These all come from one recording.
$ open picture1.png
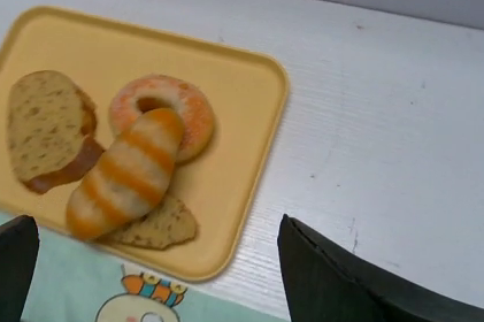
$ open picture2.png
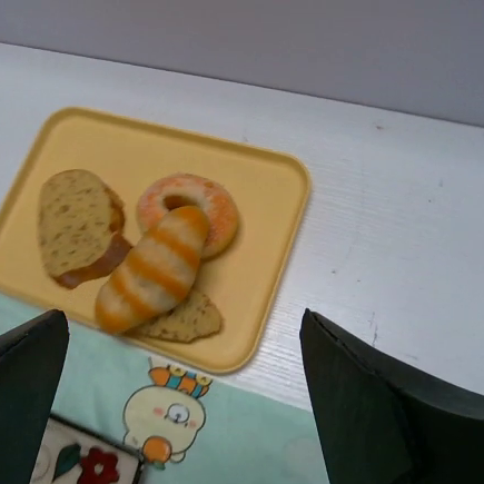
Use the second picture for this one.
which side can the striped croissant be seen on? left
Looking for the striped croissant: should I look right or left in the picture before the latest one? left
